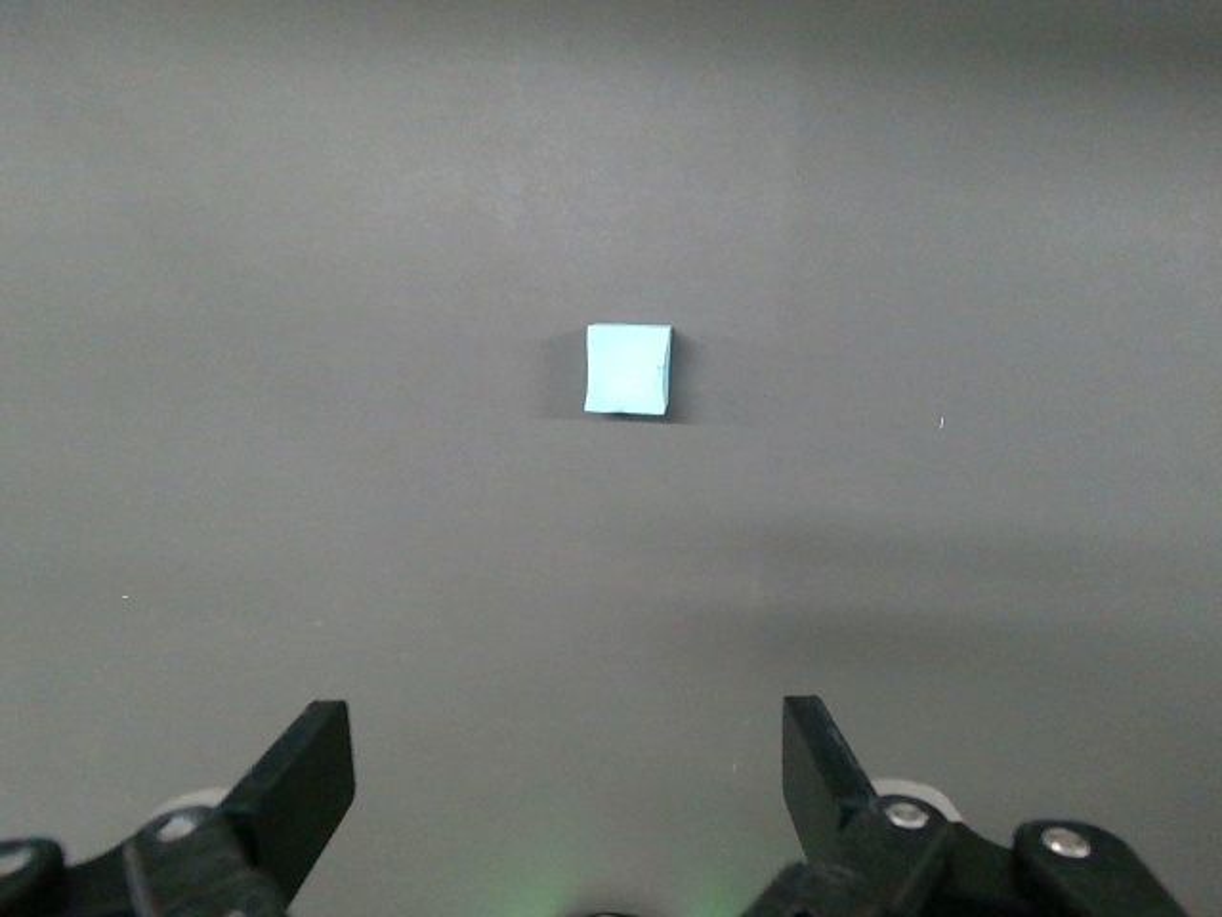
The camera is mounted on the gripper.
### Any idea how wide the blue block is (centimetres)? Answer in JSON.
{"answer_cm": 5.8}

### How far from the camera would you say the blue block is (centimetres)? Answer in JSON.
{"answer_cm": 55.2}

